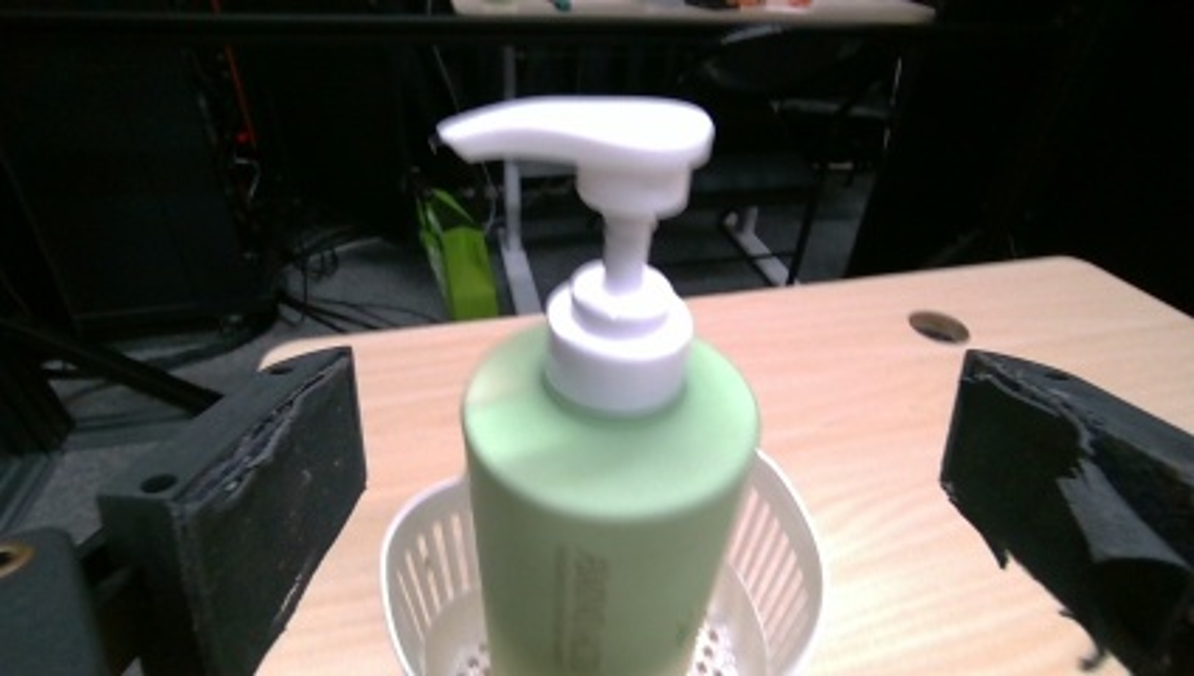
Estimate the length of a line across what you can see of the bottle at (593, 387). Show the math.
True span ≈ 7.0 cm
Endpoints: (466, 397), (738, 376)
Span in pixels = sqrt((738 - 466)^2 + (397 - 376)^2) = 273 px
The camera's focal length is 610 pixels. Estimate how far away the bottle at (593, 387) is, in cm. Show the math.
Distance = focal length * true span / span in pixels = 610 * 7.0 / 273 = 15.6 cm
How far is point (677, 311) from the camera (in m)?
0.141
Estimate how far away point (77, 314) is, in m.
1.329
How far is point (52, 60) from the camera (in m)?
1.088
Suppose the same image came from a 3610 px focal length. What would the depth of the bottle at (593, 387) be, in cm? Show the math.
Distance = focal length * true span / span in pixels = 3610 * 7.0 / 273 = 92.6 cm
